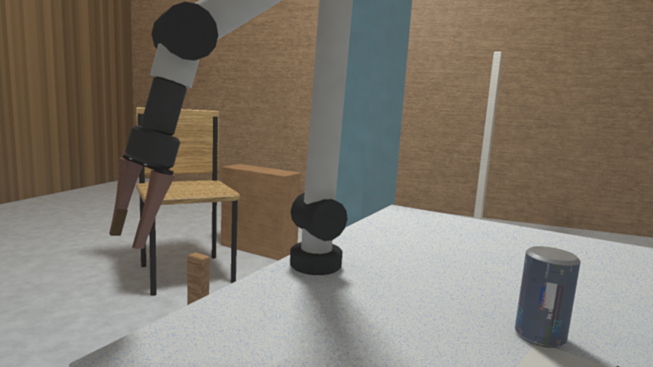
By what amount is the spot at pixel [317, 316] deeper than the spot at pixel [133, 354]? 11.7 cm
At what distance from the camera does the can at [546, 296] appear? 55.5 cm
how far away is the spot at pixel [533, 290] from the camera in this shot 56.6 cm
